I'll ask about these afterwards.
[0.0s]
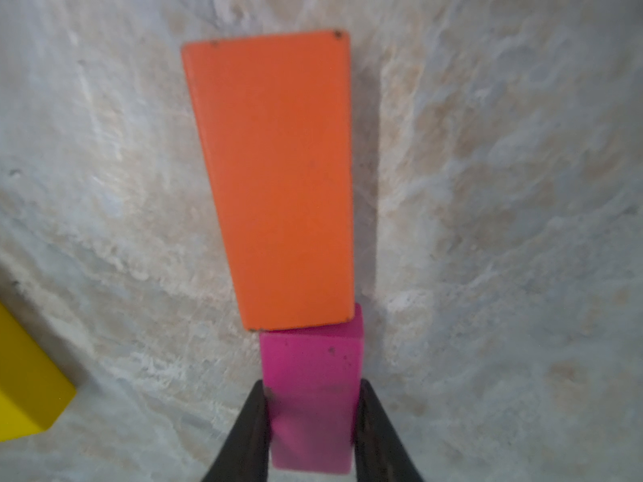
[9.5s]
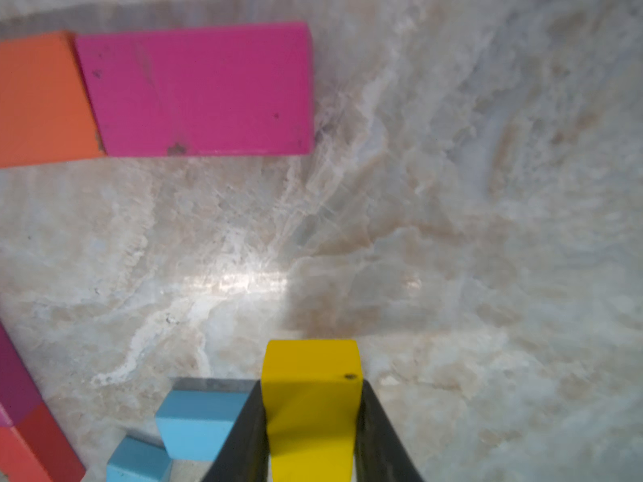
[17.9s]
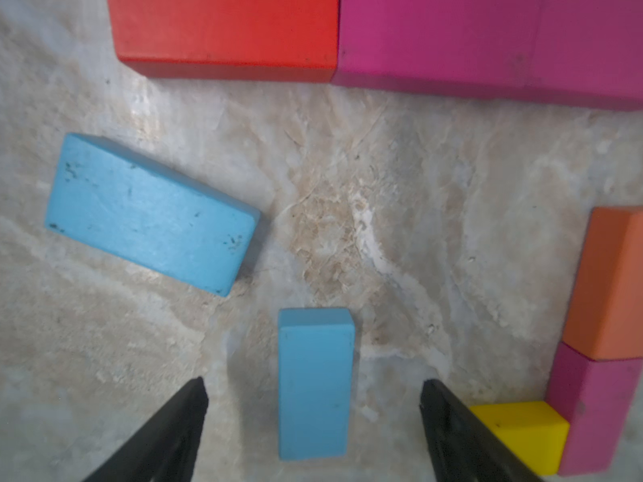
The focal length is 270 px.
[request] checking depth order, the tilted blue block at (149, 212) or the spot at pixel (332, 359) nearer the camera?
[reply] the tilted blue block at (149, 212)
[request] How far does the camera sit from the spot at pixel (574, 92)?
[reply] 91 mm
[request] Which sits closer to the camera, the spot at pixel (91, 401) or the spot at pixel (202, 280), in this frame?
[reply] the spot at pixel (202, 280)
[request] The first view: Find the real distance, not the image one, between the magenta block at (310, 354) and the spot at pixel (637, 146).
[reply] 109 mm
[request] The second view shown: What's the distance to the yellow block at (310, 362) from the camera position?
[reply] 81 mm
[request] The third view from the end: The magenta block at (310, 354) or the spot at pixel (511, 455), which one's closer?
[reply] the magenta block at (310, 354)
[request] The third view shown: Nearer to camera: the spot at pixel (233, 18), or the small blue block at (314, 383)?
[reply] the spot at pixel (233, 18)
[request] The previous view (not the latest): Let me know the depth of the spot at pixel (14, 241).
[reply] 112 mm
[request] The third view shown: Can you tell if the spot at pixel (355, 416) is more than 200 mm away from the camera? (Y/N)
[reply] N
